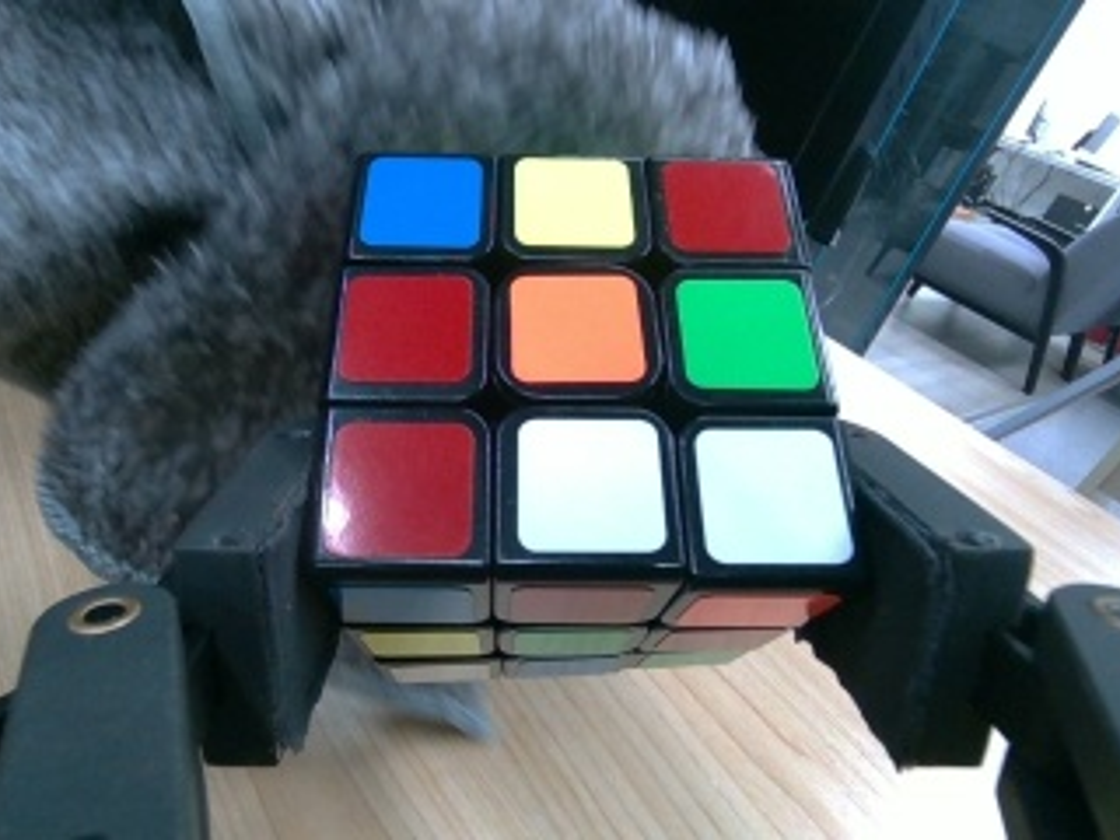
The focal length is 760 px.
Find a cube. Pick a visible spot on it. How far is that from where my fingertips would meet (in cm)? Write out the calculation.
Where the fingertips would meet: at (562, 464), depth ~ 11.2 cm
Cube: at (575, 330), depth ~ 8.9 cm
Forward = object depth - fingertip depth = 8.9 - 11.2 = -2.3 cm
Right of the fingertips ~ 0.0 cm
Down from the fingertips ~ -1.7 cm
Total distance = sqrt(forward**2 + right**2 + down**2) = sqrt((-2.3)**2 + 0.0**2 + (-1.7)**2) = 2.9 cm
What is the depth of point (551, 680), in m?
0.21
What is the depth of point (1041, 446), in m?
2.36
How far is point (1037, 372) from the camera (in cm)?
275.6
